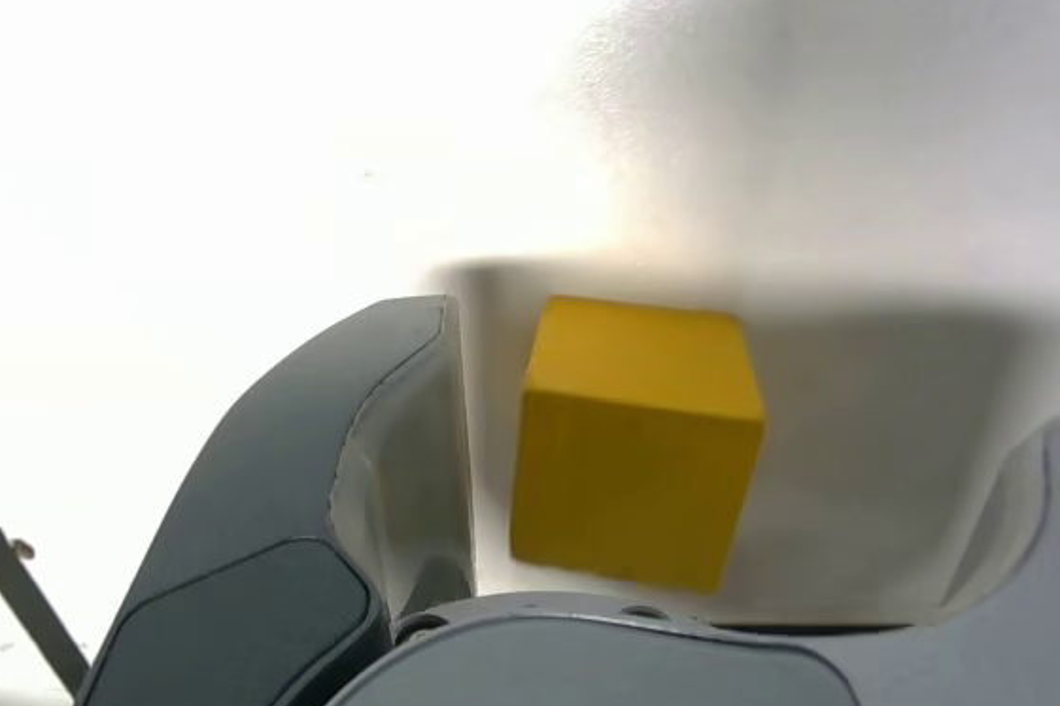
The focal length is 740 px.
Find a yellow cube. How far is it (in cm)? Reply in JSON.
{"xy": [641, 399], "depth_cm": 12.1}
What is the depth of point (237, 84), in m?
0.15
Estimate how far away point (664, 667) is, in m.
0.06
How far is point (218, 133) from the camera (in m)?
0.16
